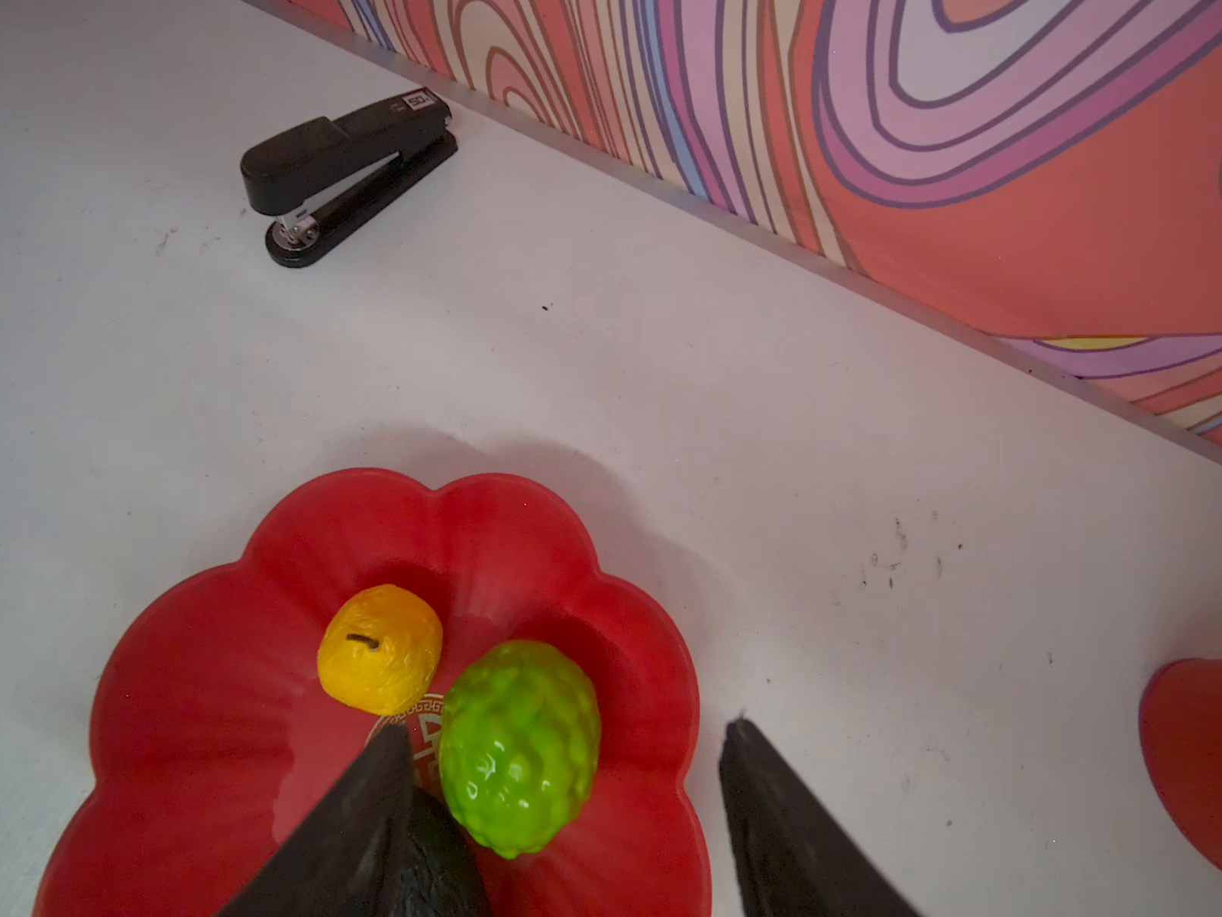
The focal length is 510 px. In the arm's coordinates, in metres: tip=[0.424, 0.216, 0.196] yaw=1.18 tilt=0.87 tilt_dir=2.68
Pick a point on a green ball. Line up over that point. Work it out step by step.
Green ball: at (517, 747)
Spot straight below the gripper: (537, 718)
Gap right in the picture ≈ -0.007 m
Gap up in the picture ≈ -0.008 m
Picture right, in the arm's axes = (cos(yaw), sin(yaw)) = (cos(1.18), sin(1.18)) = (0.381, 0.925)
Picture up, in the arm's axes = (-sin(yaw), cos(yaw)) = (-0.925, 0.381)
Move = gap right × picture right + gap up × picture up = -0.007 × (0.381, 0.925) + (-0.008) × (-0.925, 0.381) = (0.005, -0.010) m
Target = tip + move = (0.424, 0.216) + (0.005, -0.010) = (0.429, 0.206) m
Distance to move = √(0.005² + (-0.010)²) = 0.011 m
Lined up before moving (within 0.02 m)? 0.011 < 0.02, so yes
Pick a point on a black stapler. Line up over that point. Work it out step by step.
Black stapler: at (347, 171)
Spot straight below the gripper: (537, 718)
Gap right in the picture ≈ -0.125 m
Gap up in the picture ≈ 0.293 m
Picture right, in the arm's axes = (cos(yaw), sin(yaw)) = (cos(1.18), sin(1.18)) = (0.381, 0.925)
Picture up, in the arm's axes = (-sin(yaw), cos(yaw)) = (-0.925, 0.381)
Move = gap right × picture right + gap up × picture up = -0.125 × (0.381, 0.925) + 0.293 × (-0.925, 0.381) = (-0.319, -0.004) m
Target = tip + move = (0.424, 0.216) + (-0.319, -0.004) = (0.105, 0.212) m
Distance to move = √((-0.319)² + (-0.004)²) = 0.319 m
Lined up before moving (within 0.02 m)? 0.319 ≥ 0.02, so no
